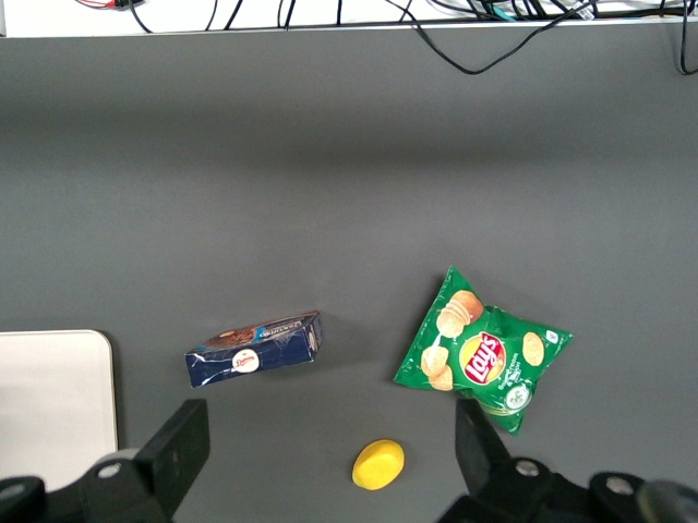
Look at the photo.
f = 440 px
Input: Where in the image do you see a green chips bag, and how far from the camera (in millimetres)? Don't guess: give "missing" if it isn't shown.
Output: (481, 355), 575 millimetres
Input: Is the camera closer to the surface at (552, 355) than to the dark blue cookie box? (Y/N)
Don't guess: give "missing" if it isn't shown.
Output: N
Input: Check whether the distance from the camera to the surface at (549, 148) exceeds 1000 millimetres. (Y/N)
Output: N
